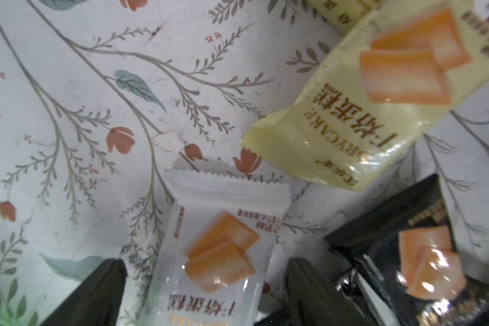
Relative to the gripper's fingertips, which is farther away, the white packet at pixel <191, 316> or the black packet at pixel <444, 318>?
black packet
For reaching the yellow crinkly packet at pixel <420, 52>, does the black packet at pixel <444, 318> go up or down in the picture?
up
Where is the yellow crinkly packet at pixel <420, 52> relative to the white packet at pixel <191, 316> in the image, left or right?
right
